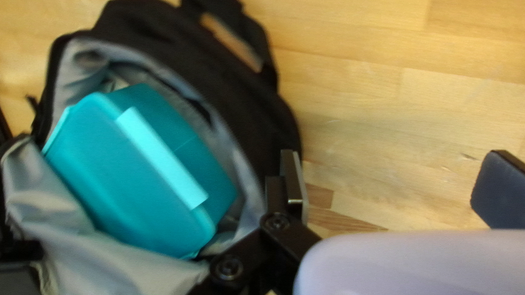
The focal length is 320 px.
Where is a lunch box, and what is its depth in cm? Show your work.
Pixel: (124, 171)
Edges: (85, 98), (199, 250)
Apparent span = √((199 − 85)² + (250 − 98)²) = 190 px
Real span ≈ 17.9 cm
Distance = focal length × real span ÷ apparent span = 320 × 17.9 ÷ 190 = 30.1 cm
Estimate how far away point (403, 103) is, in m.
0.27
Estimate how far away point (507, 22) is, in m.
0.22
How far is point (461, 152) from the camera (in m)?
0.27
